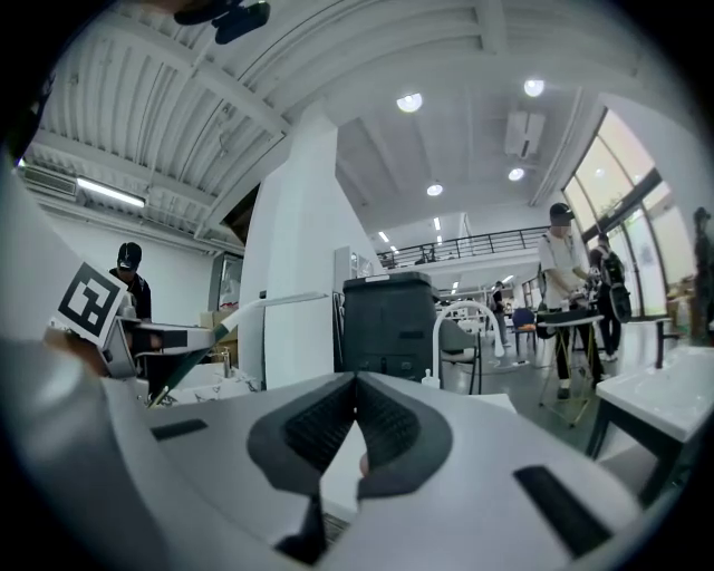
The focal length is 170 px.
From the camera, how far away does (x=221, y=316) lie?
1.156 m

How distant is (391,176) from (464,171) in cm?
243.3

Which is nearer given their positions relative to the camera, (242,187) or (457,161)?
(242,187)

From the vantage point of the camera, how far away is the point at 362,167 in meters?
4.669

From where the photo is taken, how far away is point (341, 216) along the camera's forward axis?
2.868 meters

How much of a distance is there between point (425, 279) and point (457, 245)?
5.731 m

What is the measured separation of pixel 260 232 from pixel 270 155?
793 mm

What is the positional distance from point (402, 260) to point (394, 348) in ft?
19.062

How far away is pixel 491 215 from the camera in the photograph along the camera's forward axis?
4.725 metres

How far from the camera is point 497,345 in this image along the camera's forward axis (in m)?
0.403

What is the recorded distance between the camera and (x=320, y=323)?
2.399ft

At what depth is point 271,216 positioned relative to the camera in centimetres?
132.7

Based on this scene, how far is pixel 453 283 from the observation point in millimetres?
5823

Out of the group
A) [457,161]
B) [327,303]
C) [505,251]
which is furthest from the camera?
[505,251]

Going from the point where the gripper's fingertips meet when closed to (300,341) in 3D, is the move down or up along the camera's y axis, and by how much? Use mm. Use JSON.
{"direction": "down", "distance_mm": 157}

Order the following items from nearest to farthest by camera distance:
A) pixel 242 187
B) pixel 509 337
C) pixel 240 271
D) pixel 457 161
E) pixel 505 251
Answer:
pixel 242 187, pixel 240 271, pixel 509 337, pixel 457 161, pixel 505 251

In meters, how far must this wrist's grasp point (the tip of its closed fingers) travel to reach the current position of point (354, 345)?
0.845

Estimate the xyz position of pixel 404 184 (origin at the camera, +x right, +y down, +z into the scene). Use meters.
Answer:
(1.594, -3.539, 5.162)

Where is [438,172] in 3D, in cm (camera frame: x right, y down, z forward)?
(260.0, -370.2, 449.1)

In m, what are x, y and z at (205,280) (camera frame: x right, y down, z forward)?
(-3.347, -0.153, 2.967)

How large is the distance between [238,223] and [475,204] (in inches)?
262.08

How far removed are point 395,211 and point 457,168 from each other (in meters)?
2.584

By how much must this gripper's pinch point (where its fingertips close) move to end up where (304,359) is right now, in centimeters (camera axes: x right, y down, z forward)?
(-20.5, 23.1, 50.9)

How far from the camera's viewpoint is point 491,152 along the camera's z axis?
3367 millimetres

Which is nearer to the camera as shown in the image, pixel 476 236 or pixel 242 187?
pixel 242 187

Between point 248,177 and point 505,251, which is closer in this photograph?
point 248,177

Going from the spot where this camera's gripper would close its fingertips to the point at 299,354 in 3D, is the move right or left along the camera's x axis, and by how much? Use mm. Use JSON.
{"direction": "left", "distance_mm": 216}
